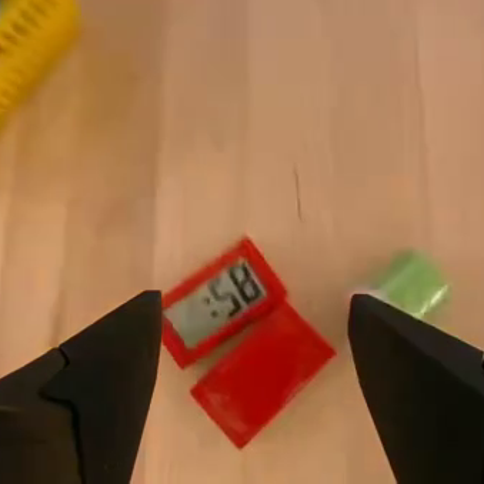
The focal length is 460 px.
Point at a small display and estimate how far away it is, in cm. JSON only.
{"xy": [219, 301], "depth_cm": 21.8}
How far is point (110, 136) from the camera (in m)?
0.252
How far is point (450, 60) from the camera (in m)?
0.244
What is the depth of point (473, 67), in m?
0.242
